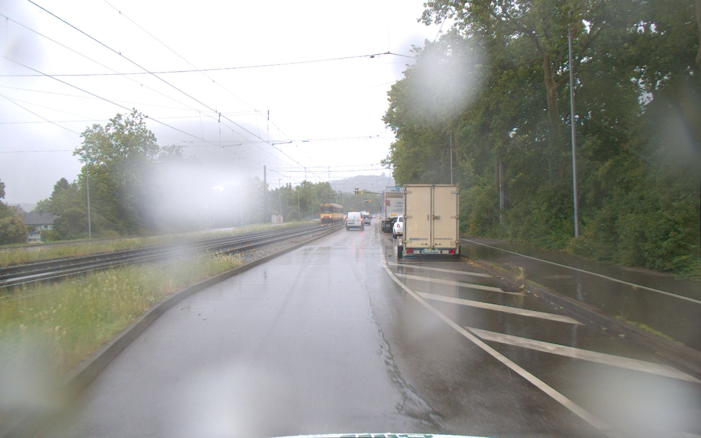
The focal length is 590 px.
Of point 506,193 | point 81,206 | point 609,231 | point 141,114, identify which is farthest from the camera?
point 141,114

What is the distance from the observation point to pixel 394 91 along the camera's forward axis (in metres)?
51.3

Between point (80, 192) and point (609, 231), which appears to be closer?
point (609, 231)

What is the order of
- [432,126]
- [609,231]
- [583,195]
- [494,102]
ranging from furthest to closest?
[432,126] > [494,102] > [583,195] > [609,231]

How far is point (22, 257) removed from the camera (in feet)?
64.8

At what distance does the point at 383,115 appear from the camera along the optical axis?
75.5 m

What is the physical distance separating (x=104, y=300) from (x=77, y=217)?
57.9 metres

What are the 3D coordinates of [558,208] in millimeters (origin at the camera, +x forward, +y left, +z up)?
(24724, -8477, 290)

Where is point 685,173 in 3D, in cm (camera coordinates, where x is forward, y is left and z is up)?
(1186, -663, 80)

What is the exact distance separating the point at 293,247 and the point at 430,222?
8045 millimetres

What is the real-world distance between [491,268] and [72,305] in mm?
11725

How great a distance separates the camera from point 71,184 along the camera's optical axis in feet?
214

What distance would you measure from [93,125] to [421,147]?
3749 cm

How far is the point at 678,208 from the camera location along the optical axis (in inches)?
478

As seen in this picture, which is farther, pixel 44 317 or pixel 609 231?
pixel 609 231

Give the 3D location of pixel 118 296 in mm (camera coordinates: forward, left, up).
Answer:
(8517, 3436, -1112)

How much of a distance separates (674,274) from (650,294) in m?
0.60

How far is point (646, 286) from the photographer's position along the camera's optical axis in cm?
1203

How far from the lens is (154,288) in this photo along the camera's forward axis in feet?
32.8

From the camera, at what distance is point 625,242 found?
48.6ft

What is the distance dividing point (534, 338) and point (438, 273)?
13.1 metres

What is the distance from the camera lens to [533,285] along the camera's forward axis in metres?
12.4

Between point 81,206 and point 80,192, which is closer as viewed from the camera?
point 81,206
